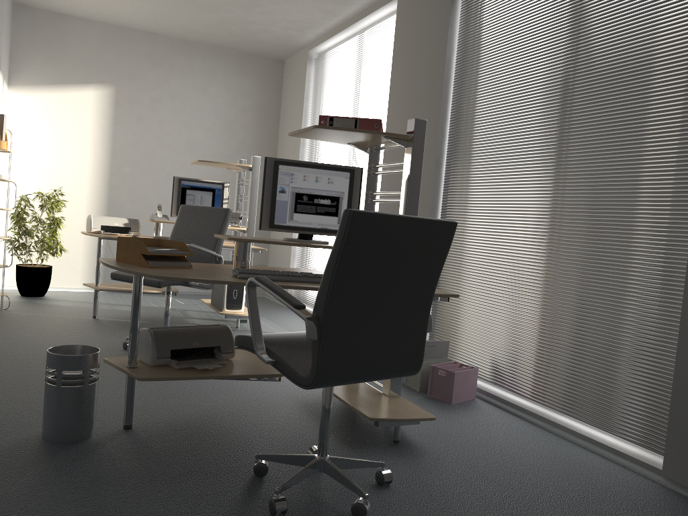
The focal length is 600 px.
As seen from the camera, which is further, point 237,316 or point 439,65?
point 237,316

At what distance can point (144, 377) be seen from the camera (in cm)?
253

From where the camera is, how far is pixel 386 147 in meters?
3.30

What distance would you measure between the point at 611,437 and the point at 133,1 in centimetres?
558

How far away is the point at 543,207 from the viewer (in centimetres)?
344

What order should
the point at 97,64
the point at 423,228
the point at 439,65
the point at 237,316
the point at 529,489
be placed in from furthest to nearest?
the point at 97,64 → the point at 237,316 → the point at 439,65 → the point at 529,489 → the point at 423,228

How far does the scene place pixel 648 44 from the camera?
113 inches

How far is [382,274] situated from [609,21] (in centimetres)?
211

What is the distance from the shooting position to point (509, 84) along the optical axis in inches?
149

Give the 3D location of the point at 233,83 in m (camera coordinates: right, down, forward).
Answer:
(-1.34, -2.12, 7.24)

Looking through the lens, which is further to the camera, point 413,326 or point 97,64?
point 97,64

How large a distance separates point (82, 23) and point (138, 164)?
1598mm

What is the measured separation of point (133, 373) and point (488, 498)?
154 cm

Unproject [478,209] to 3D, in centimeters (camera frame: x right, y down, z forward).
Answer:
(89, -32, 397)

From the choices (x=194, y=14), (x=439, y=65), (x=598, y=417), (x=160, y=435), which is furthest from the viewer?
(x=194, y=14)

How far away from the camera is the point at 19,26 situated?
623cm

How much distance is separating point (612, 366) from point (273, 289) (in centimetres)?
187

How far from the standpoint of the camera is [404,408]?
113 inches

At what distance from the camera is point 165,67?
271 inches

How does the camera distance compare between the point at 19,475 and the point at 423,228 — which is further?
the point at 19,475

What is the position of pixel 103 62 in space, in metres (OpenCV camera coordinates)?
(-2.67, -2.17, 6.60)

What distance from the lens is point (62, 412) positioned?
8.01 feet

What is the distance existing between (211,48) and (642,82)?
5.43 meters
